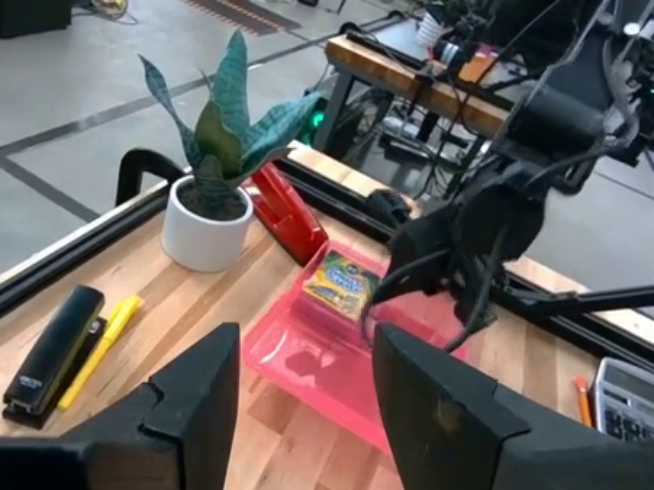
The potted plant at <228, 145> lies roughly 380 mm from the fingertips.
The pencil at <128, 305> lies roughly 401 mm from the fingertips.
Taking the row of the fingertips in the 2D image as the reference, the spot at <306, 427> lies below it.
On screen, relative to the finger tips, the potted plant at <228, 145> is higher.
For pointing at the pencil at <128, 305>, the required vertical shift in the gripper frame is down.
